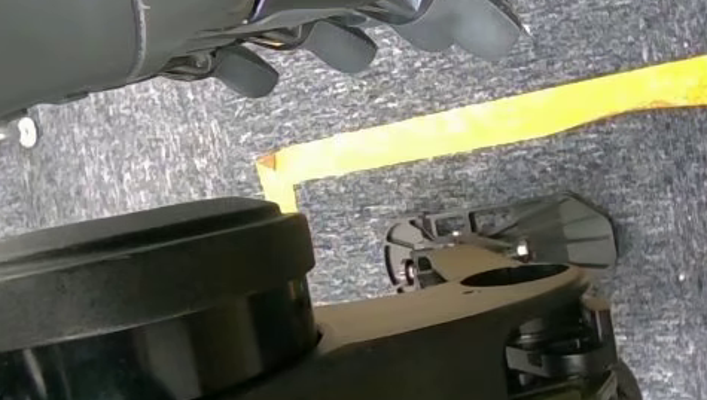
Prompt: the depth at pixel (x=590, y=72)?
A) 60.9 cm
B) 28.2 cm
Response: A) 60.9 cm

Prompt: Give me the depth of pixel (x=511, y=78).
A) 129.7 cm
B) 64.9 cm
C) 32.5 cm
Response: B) 64.9 cm

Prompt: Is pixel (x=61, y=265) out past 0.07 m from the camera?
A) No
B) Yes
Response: B) Yes

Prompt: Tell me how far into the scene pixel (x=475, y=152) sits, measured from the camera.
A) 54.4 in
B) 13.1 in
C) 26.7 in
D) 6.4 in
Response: C) 26.7 in

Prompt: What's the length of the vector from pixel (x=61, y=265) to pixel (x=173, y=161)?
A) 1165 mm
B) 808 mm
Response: B) 808 mm

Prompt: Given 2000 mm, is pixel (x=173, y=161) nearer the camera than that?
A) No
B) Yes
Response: B) Yes

